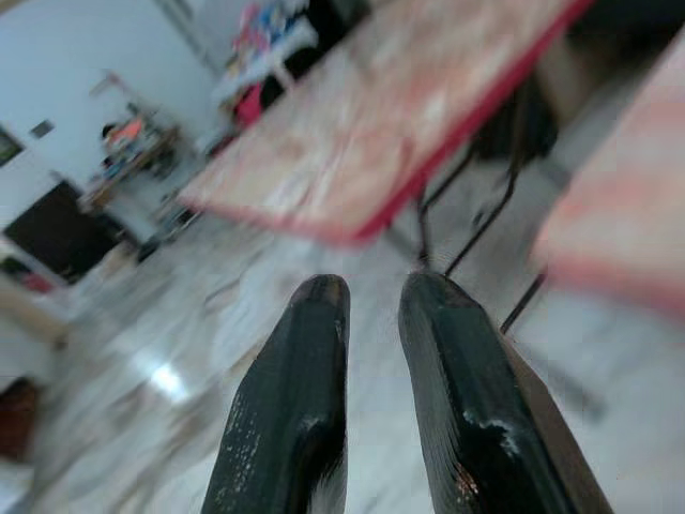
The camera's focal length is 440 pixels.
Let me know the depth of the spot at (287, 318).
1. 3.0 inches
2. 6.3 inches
1. 3.0 inches
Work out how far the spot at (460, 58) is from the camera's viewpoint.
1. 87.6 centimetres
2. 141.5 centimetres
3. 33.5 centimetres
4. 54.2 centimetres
4. 54.2 centimetres
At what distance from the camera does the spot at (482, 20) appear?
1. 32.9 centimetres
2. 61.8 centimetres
2. 61.8 centimetres
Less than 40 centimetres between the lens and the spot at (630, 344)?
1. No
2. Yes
1. No
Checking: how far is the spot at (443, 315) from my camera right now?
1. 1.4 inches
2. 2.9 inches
2. 2.9 inches
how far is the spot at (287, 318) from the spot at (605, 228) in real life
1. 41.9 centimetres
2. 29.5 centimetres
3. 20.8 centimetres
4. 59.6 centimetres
3. 20.8 centimetres
